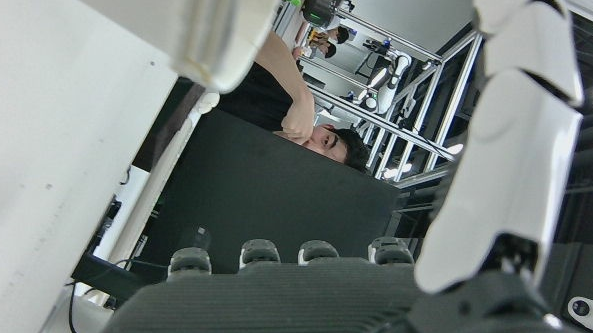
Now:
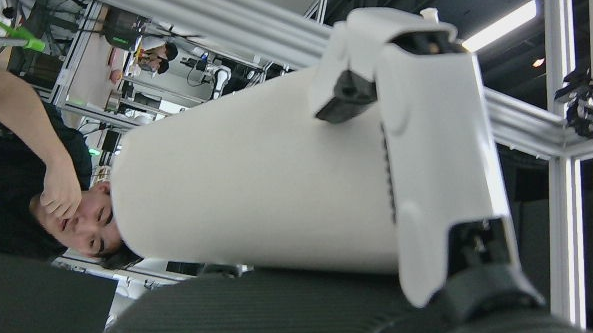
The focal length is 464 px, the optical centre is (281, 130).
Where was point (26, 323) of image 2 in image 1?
[326, 207]
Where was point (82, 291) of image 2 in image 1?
[371, 192]
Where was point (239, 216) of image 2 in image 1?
out of view
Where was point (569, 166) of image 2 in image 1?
out of view
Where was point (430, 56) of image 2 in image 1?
moved
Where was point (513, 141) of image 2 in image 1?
out of view
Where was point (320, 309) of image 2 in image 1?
on the gripper
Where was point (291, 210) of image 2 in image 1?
out of view
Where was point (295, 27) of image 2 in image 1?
out of view
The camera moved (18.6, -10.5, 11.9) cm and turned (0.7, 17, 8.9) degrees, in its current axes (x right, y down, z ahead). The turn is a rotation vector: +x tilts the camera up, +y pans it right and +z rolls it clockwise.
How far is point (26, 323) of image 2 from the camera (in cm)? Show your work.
Match in image 1: (326, 207)
Lens distortion: small
Corrected for the turn = (326, 207) rotated by (-0.7, -17, -8.9) degrees = (200, 217)
Disparity in x = 200 − 26 = 174 px
Pixels from centre = 200 − 281 = -81 px
Depth = (focal length × move right − pixels from centre × move ahead) / disparity = (464 × 18.6 − (-81) × 11.9) / 174 = (8630.4 − (-963.9)) / 174 = 9594.3 / 174 = 55.1 cm
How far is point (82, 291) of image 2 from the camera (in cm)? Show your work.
Match in image 1: (371, 192)
Lens distortion: small
Corrected for the turn = (371, 192) rotated by (-0.7, -17, -8.9) degrees = (241, 193)
Disparity in x = 241 − 82 = 159 px
Pixels from centre = 241 − 281 = -40 px
Depth = (focal length × move right − pixels from centre × move ahead) / disparity = (464 × 18.6 − (-40) × 11.9) / 159 = (8630.4 − (-476)) / 159 = 9106.4 / 159 = 57.3 cm
